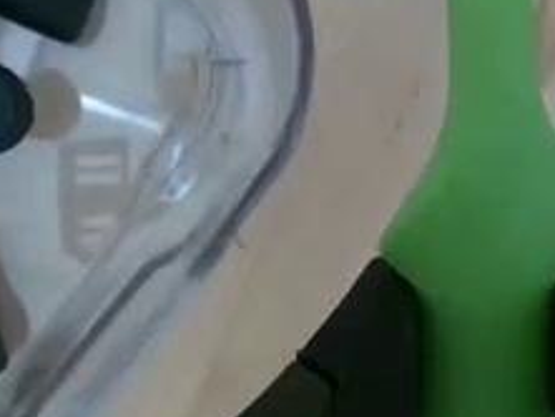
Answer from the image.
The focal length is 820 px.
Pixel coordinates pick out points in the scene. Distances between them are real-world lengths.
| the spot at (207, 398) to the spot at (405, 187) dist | 8 cm. |
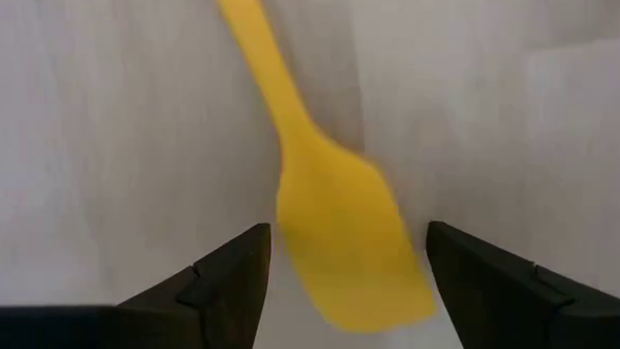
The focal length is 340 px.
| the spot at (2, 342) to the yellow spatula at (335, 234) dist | 9 cm. |
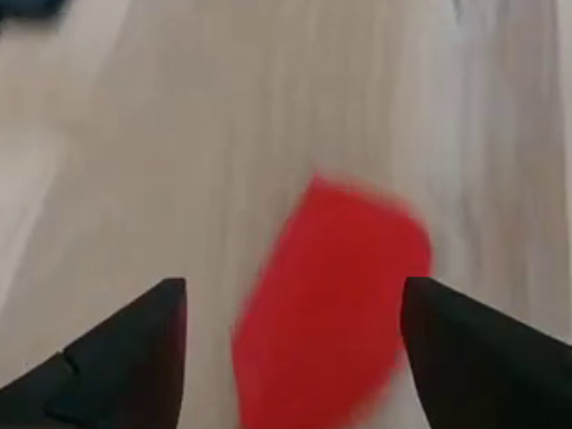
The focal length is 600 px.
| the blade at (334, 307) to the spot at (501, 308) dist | 4 cm. |
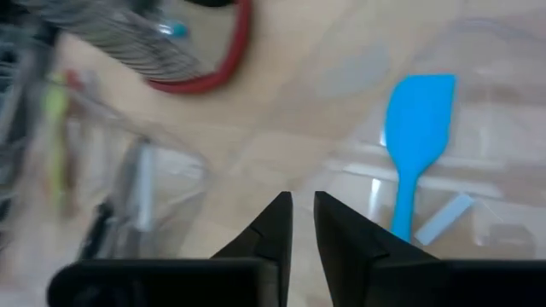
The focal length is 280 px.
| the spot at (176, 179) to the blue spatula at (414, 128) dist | 24 cm. |
